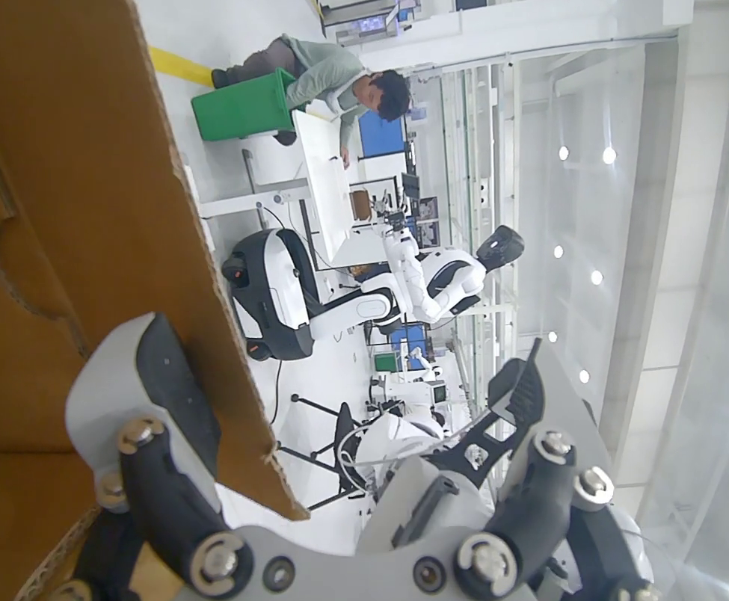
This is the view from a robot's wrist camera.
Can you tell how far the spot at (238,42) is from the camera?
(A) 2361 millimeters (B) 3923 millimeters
(A) 2361 millimeters
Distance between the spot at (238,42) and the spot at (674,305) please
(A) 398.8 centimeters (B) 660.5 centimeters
(B) 660.5 centimeters
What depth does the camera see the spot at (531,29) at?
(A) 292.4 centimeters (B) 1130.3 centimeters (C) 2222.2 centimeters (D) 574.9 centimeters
(D) 574.9 centimeters
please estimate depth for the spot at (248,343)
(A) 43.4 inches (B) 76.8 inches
(B) 76.8 inches
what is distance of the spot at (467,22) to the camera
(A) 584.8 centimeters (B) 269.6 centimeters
(A) 584.8 centimeters
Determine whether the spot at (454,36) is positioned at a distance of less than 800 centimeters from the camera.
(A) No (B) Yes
(B) Yes
